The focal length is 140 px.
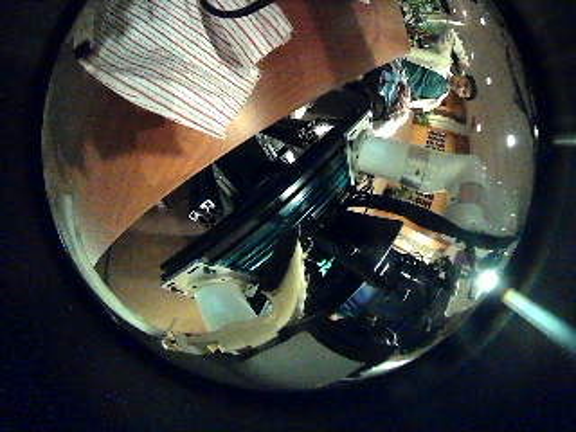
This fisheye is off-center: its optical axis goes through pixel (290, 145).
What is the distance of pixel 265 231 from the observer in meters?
0.21

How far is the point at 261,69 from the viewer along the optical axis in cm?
9.6

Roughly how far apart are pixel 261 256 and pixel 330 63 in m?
0.34

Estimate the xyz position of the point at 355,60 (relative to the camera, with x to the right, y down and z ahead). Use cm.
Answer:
(9.3, -12.1, 16.1)

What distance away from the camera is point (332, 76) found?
141mm

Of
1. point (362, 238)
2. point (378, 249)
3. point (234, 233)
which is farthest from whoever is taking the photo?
point (362, 238)

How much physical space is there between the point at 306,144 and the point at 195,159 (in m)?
0.22

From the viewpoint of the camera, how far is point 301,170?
0.23m

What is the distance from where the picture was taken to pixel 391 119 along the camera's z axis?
0.60m

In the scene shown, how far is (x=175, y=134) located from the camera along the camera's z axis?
72 mm

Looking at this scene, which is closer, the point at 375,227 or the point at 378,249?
the point at 378,249

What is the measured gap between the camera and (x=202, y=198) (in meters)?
0.19

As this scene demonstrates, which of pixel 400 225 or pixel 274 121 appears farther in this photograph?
pixel 400 225

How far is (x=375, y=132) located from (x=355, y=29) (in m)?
0.60

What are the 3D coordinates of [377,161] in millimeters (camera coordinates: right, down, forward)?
(189, 33, 264)

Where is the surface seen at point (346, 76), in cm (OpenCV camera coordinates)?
(7.2, -8.9, 15.6)

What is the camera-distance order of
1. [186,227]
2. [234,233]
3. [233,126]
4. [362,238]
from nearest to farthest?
[233,126] < [234,233] < [362,238] < [186,227]

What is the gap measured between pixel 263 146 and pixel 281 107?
0.47 metres

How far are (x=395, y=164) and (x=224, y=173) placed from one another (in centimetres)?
55.2

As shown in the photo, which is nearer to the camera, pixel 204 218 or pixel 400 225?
pixel 204 218

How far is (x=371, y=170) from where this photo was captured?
281mm

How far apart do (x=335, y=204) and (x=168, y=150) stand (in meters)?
0.36

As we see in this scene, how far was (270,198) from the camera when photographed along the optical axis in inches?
8.12
